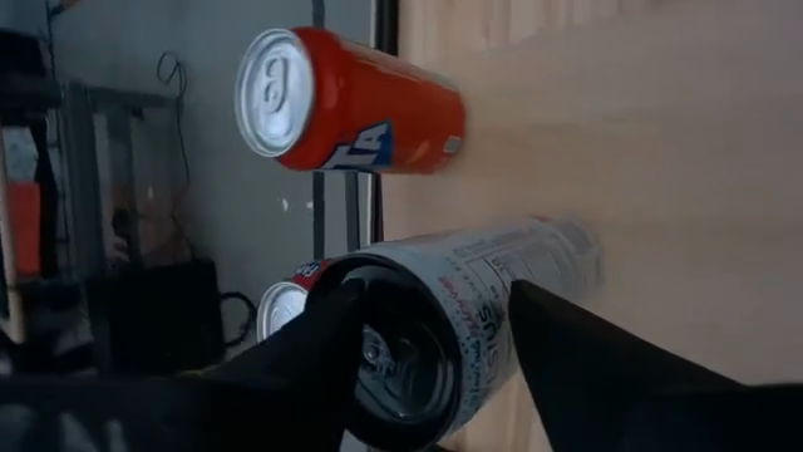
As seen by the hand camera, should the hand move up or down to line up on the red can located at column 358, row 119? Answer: Up in the wrist-cam view.
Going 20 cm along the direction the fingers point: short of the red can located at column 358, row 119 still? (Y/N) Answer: N.
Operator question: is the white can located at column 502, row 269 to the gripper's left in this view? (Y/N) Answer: N.
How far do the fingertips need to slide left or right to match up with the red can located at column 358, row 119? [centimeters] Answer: Close to 3.1 cm left.
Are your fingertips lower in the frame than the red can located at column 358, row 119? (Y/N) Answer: Y.
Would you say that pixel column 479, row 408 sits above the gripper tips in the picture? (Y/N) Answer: N.
